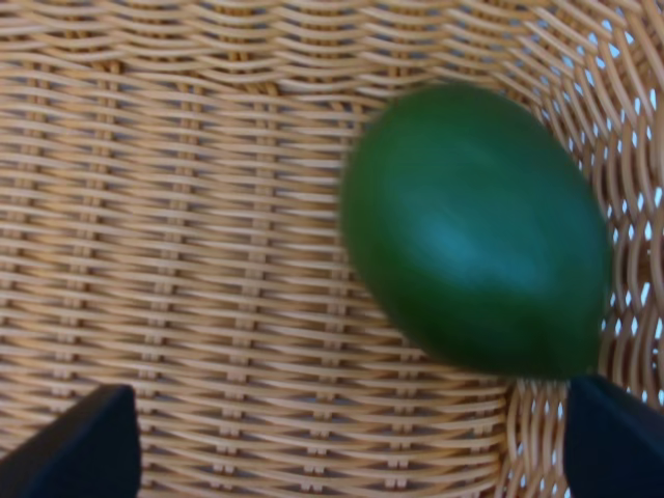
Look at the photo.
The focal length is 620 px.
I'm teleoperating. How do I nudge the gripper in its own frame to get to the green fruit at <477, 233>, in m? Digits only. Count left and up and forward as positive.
-0.028, +0.025, +0.032
